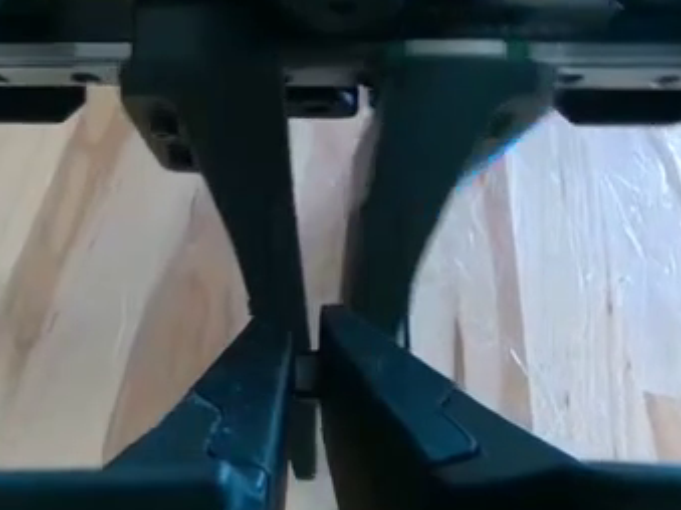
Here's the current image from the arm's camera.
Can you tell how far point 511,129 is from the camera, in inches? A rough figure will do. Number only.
5

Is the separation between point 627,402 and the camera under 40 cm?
yes

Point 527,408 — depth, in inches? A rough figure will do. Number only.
9

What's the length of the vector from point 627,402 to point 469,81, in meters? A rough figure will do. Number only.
0.17

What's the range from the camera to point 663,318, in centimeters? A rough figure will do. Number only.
27

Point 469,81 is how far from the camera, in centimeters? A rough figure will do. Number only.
12

